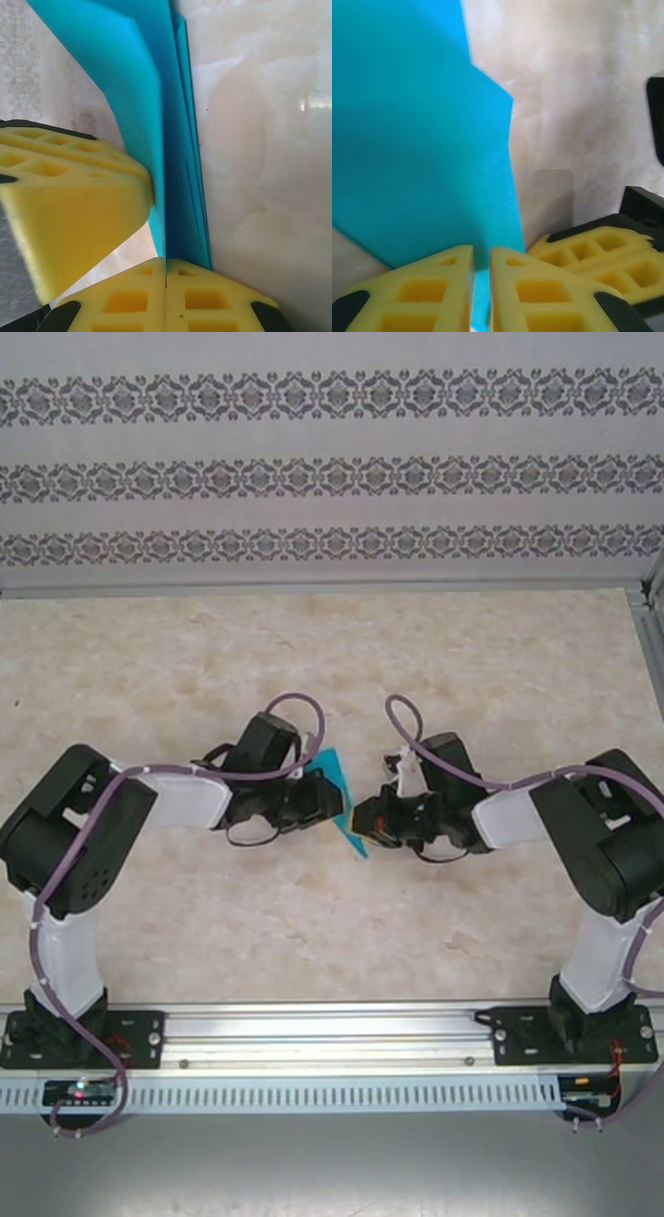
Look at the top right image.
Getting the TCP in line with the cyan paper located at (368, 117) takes 3 cm to the left and 5 cm up.
